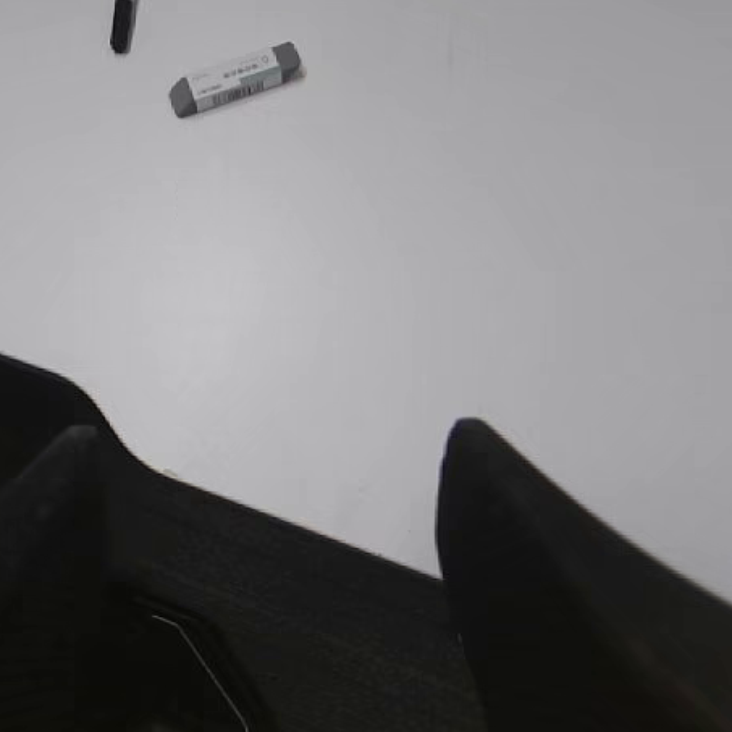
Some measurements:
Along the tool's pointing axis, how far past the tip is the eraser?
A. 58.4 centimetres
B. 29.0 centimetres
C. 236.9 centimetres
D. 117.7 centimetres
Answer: B. 29.0 centimetres
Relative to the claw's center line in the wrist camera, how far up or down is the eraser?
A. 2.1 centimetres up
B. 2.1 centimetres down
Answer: A. 2.1 centimetres up
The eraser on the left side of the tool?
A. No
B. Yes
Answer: B. Yes
